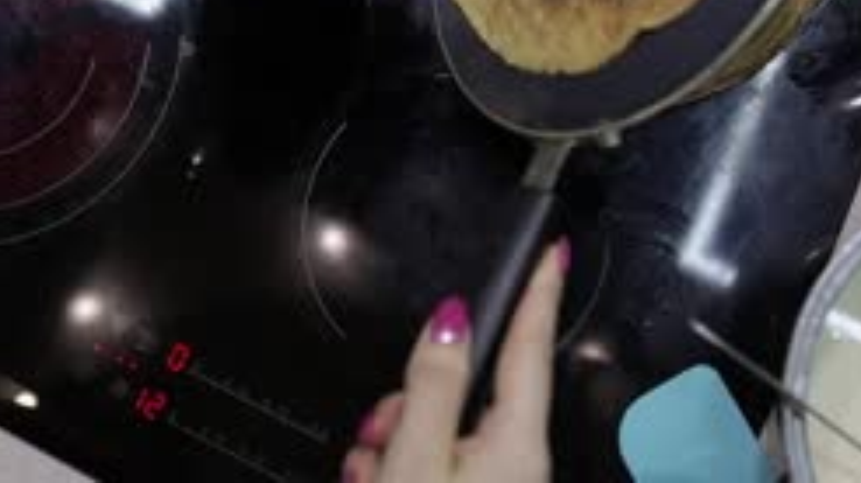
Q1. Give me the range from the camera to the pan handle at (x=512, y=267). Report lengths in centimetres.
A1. 72.8 cm

